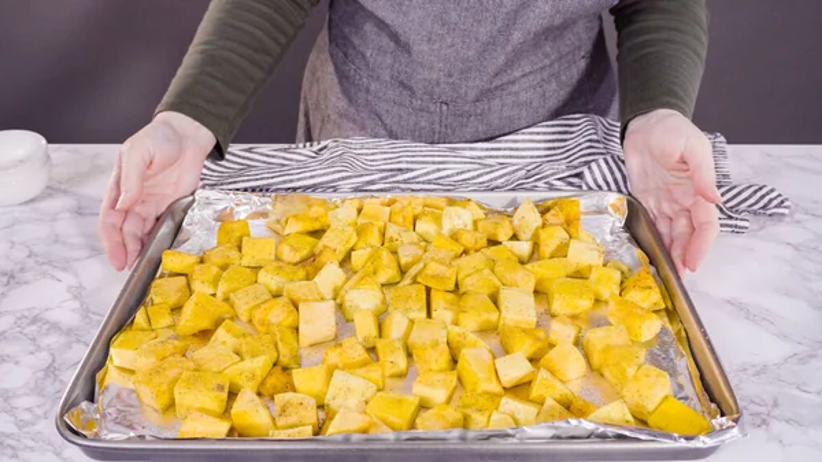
Could you check which is nearer to the camera, the striped kitchen towel at (474, 169) or the seasoned squash cube at (678, 418)? Answer: The seasoned squash cube
Distance of the point at (267, 361) from the lens, in mm? Answer: 847 mm
From the camera, how far is the point at (399, 298), in mm? Answer: 903 mm
The point at (411, 314): less than 500 mm from camera? Answer: No
